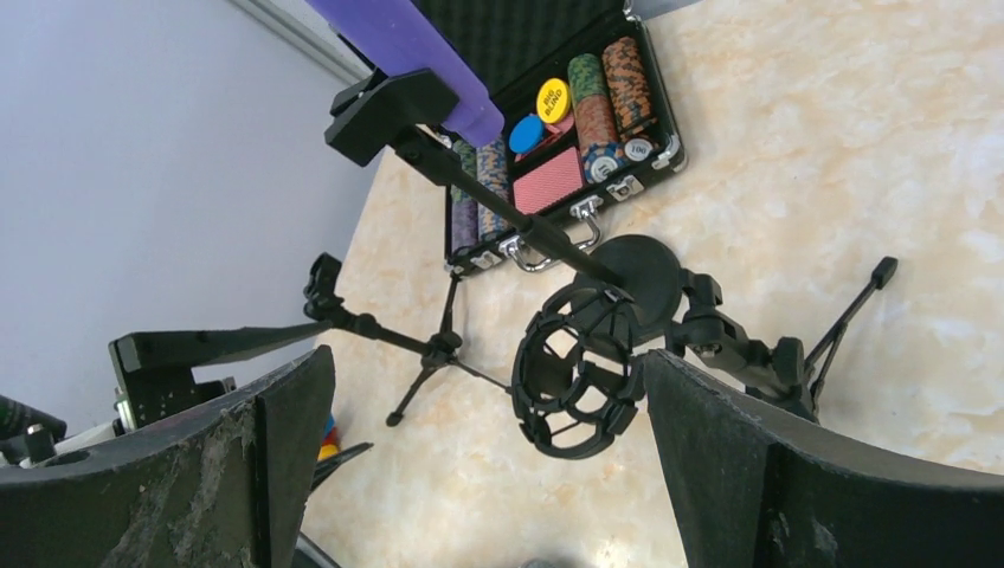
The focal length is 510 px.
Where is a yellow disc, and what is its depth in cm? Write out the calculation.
Position in the image: (552, 97)
Endpoints: (553, 78), (553, 123)
Span in the image = 123 − 78 = 45 px
True span ≈ 5.2 cm
Distance = focal length × true span ÷ span in the image = 510 × 5.2 ÷ 45 = 58.9 cm
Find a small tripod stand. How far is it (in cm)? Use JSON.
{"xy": [437, 349], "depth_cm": 56.5}
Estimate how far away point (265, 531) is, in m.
0.105
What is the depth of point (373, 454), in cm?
64.4
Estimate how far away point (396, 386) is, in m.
0.661
